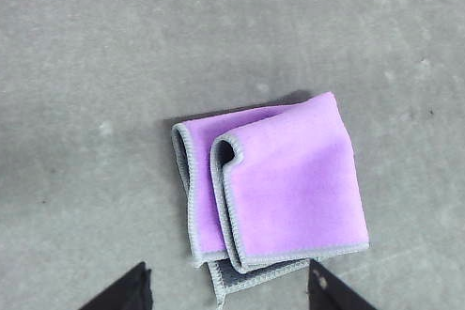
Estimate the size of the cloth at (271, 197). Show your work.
Actual span ≈ 12.1 cm
Opposite edges: (253, 109), (286, 271)
Span in pixels = √((286 − 253)² + (271 − 109)²) = 165 px
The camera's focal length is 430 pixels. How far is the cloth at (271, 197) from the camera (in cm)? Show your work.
Depth = focal length × actual span / span in pixels = 430 × 12.1 / 165 = 31.5 cm
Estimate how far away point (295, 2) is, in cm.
36.5
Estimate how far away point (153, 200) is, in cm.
29.4
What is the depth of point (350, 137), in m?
0.360
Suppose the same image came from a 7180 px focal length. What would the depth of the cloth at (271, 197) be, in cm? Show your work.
Depth = focal length × actual span / span in pixels = 7180 × 12.1 / 165 = 526.5 cm
